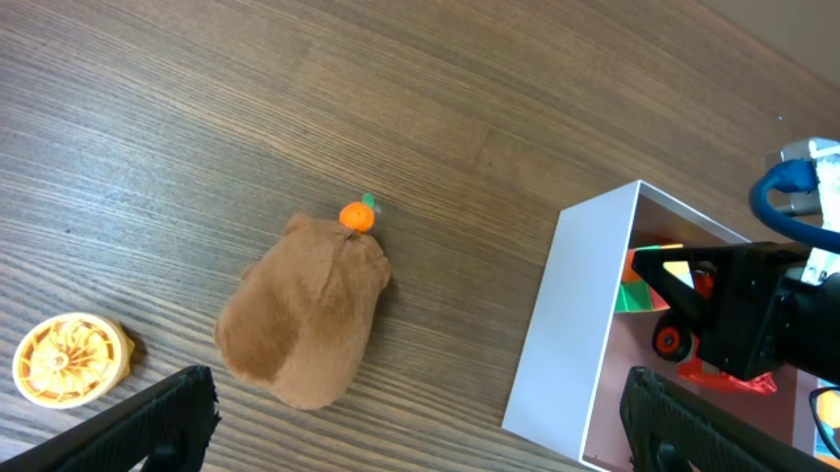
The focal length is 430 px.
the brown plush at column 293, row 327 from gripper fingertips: 14 centimeters.
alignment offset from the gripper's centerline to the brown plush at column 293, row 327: Left: 6 centimeters / down: 7 centimeters.
